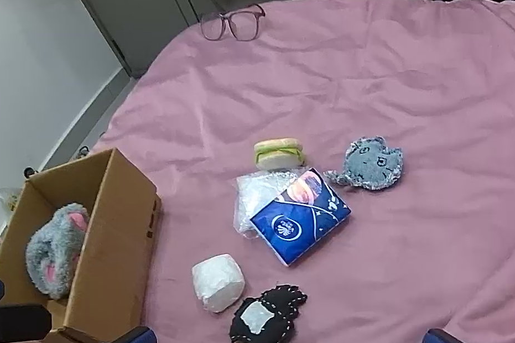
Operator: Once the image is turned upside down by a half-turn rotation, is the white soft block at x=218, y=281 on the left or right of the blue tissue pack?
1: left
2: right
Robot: 2: right
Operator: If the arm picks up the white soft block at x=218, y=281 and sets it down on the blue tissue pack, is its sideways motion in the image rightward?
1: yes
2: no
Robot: 1: yes
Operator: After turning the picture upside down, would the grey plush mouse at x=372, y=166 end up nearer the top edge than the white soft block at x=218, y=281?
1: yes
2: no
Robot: 2: no
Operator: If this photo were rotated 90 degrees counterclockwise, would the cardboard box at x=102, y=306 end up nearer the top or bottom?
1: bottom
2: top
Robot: 1: bottom
